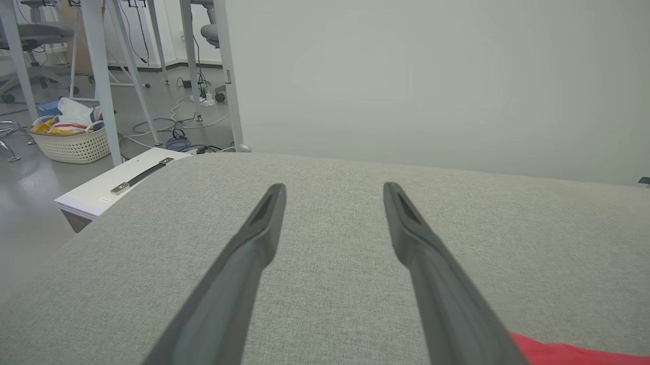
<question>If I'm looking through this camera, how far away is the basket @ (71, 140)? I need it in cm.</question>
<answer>97.9 cm</answer>
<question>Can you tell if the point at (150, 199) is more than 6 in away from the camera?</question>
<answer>Yep</answer>
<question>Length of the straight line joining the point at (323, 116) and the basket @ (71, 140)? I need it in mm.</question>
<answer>1096 mm</answer>
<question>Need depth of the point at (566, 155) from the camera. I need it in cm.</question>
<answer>61.5 cm</answer>
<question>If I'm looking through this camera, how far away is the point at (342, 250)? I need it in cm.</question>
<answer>27.0 cm</answer>
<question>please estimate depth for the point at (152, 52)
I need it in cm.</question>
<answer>247.6 cm</answer>
